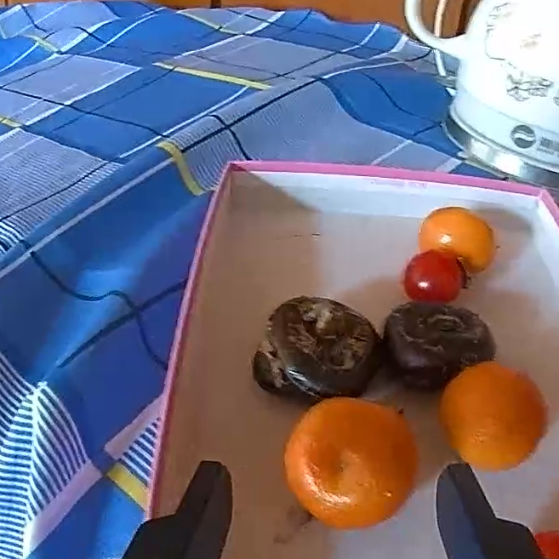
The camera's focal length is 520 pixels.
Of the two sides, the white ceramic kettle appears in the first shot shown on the right.
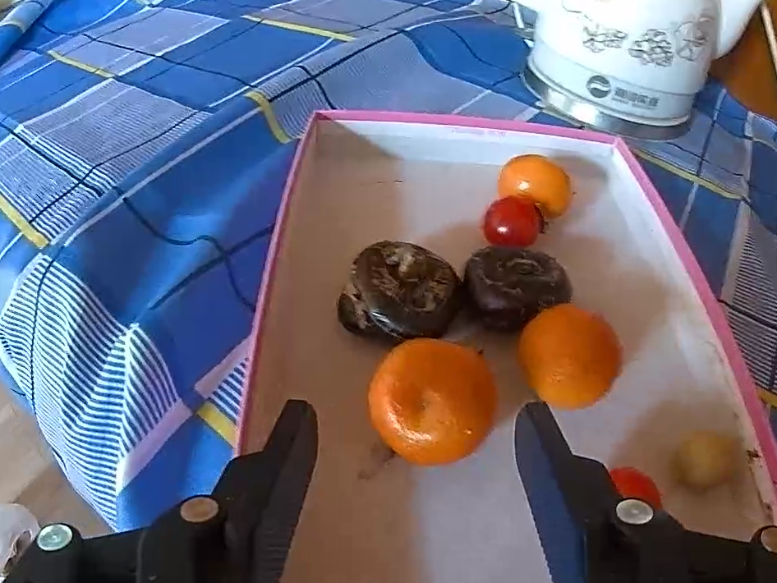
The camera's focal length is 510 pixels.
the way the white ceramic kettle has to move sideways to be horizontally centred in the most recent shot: left.
